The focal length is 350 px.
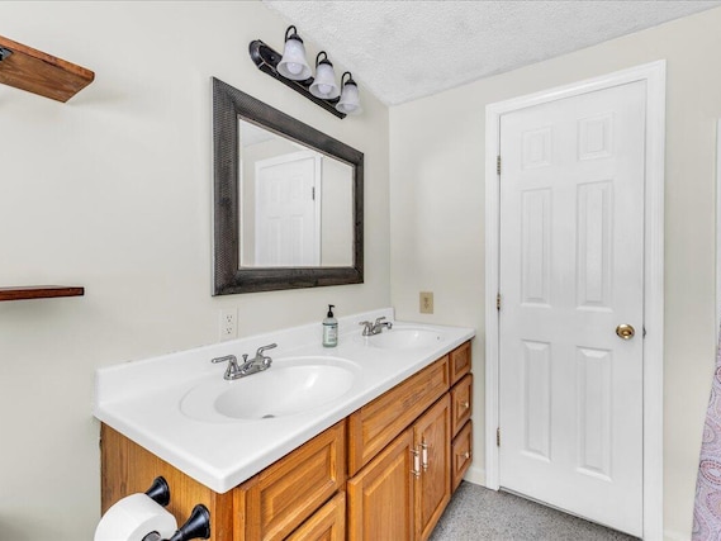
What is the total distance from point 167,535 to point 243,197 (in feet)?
3.34

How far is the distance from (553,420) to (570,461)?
0.21 m

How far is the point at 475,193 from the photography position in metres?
1.93

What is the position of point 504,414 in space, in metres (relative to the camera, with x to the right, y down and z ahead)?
(0.79, 0.78, 1.86)

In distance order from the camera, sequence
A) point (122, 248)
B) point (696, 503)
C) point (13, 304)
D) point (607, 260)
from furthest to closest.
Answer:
1. point (607, 260)
2. point (696, 503)
3. point (122, 248)
4. point (13, 304)

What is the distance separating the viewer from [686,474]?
1.44 meters

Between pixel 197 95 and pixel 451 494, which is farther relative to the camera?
pixel 451 494

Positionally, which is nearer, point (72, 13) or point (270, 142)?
point (72, 13)

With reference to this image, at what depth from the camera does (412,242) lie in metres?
2.17

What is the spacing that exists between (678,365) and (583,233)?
68 centimetres

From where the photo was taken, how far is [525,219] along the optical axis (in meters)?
1.79

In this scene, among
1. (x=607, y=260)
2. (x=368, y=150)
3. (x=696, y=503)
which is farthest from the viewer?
(x=368, y=150)

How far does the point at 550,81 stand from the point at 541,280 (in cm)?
100

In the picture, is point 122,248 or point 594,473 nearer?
point 122,248

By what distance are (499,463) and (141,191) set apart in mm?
2076

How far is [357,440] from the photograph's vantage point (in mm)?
1019

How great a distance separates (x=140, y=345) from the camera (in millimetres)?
1066

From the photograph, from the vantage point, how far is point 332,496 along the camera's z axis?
0.94m

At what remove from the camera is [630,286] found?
5.04 feet

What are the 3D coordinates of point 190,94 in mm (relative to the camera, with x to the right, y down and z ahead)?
(-558, -582, 1181)

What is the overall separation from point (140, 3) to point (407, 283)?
5.61 ft

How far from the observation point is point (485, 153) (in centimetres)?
189

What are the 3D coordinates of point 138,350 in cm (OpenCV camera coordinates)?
(-65, 24, 106)
